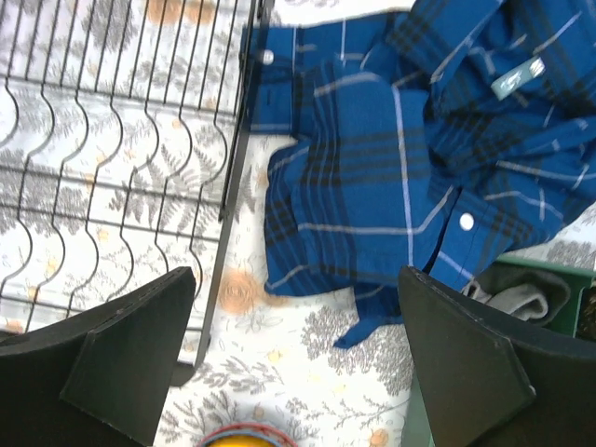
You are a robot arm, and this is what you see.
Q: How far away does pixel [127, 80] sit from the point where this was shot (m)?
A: Roughly 0.383m from the viewpoint.
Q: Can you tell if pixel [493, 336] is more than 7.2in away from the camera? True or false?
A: false
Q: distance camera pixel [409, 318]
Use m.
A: That's 0.134m.
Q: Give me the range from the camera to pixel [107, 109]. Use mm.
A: Depth: 383mm.
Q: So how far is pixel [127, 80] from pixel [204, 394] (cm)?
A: 33.9cm
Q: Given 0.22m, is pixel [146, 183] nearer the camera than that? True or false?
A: false
